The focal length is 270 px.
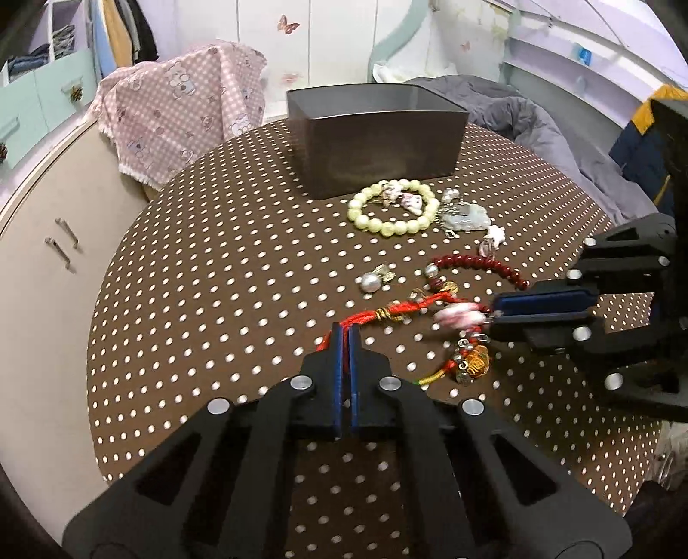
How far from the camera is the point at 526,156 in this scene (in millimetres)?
291

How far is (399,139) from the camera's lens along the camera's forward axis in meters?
0.182

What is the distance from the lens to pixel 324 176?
186mm

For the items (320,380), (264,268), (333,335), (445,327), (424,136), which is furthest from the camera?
(424,136)

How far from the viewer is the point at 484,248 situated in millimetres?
165

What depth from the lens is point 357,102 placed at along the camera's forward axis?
23.2 cm

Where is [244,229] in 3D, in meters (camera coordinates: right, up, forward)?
(-0.072, 0.026, 0.179)

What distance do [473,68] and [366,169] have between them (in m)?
2.022

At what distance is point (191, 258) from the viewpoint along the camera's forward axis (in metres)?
0.162

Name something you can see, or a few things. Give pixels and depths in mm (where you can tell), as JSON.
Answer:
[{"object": "grey box", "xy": [379, 146], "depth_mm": 182}, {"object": "loose pearl earring", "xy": [371, 282], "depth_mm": 146}, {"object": "dotted bench", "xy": [215, 280], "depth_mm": 151}, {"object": "yellow-green bead bracelet", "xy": [394, 209]}, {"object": "red cord bracelet", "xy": [387, 312]}]

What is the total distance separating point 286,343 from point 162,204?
0.616 feet

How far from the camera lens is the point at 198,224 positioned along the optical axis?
184mm

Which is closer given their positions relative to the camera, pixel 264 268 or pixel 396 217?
pixel 264 268

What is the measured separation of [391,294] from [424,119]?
0.135m

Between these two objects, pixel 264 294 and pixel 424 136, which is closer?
pixel 264 294

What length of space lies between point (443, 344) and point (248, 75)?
1276 mm

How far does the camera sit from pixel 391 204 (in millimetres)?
199

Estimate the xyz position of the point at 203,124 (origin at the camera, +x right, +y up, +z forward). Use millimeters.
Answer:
(-462, 460, 685)
